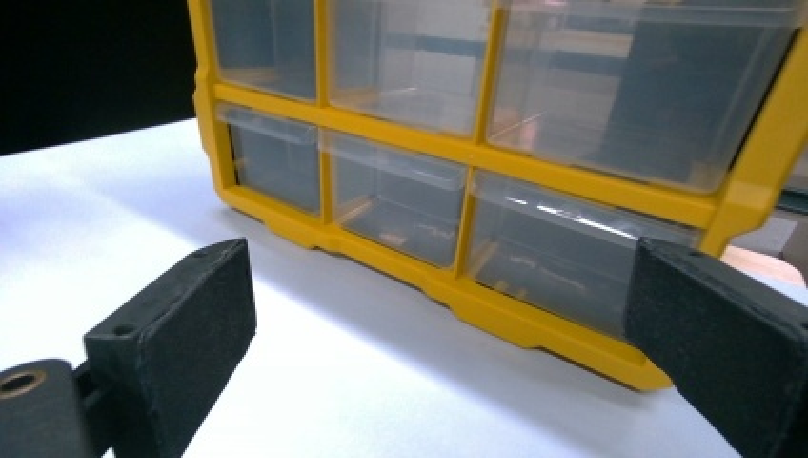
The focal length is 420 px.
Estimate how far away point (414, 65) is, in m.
0.249
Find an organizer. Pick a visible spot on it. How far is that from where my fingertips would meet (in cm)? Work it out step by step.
Where the fingertips would meet: pixel (435, 253), depth ≈ 11.2 cm
Organizer: pixel (462, 140), depth ≈ 24.5 cm
Forward = object depth - fingertip depth = 24.5 - 11.2 = 13.3 cm
Right of the fingertips ≈ 2.6 cm
Down from the fingertips ≈ -5.9 cm
Total distance = sqrt(forward^2 + right^2 + down^2) = sqrt(13.3^2 + 2.6^2 + (-5.9)^2) = 14.8 cm
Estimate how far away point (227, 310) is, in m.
0.084
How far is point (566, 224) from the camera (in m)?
0.218
